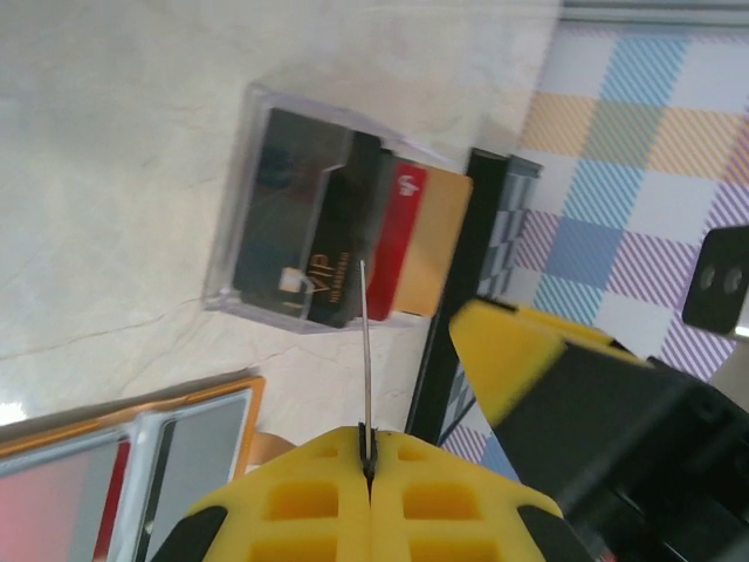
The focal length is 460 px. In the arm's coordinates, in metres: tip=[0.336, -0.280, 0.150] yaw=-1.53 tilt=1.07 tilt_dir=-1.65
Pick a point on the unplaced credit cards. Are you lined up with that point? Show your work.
Unplaced credit cards: pixel (316, 223)
Going straight down, the gripper lands at: (17, 292)
Error right in the image ≈ 0.105 m
Error up in the image ≈ -0.009 m, after correcting for the viewing angle (in raw pixels, the point is above the landing spot)
Image right, in the arm's axes = (cos(yaw), sin(yaw)) = (cos(-1.53), sin(-1.53)) = (0.041, -0.999)
Image up, in the arm's axes = (-sin(yaw), cos(yaw)) = (0.999, 0.041)
Move = error right × image right + error up × image up = 0.105 × (0.041, -0.999) + (-0.009) × (0.999, 0.041) = (-0.005, -0.105) m
Target = tip + move = (0.336, -0.280) + (-0.005, -0.105) = (0.331, -0.385) m
Length of the move = √((-0.005)² + (-0.105)²) = 0.105 m
Lined up (within 0.02 m)? 0.105 ≥ 0.02, so no
